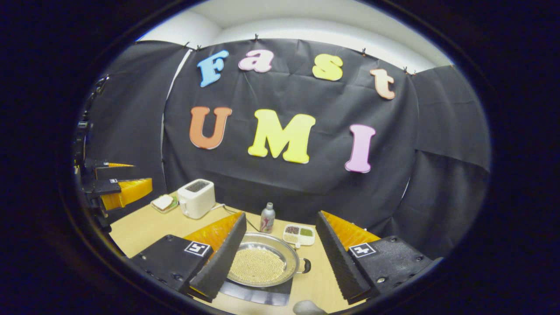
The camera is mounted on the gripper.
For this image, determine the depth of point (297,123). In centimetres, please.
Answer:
79.8
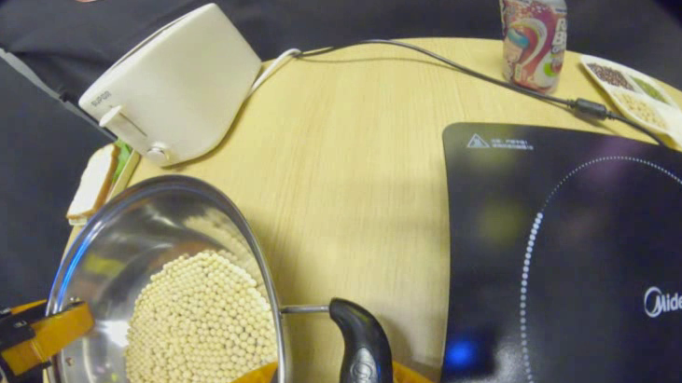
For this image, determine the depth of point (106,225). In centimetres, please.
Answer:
20.6
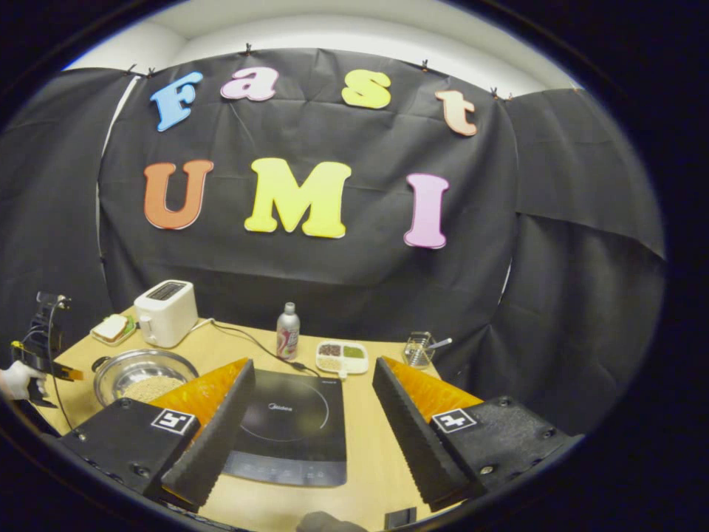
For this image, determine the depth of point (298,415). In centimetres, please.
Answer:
38.4
